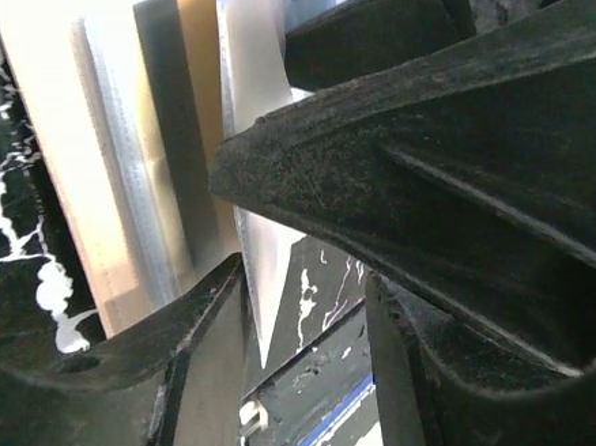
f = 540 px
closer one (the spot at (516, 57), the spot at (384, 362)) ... the spot at (516, 57)
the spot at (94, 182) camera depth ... 119 millimetres
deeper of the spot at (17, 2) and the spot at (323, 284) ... the spot at (323, 284)
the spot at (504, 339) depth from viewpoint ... 94 millimetres
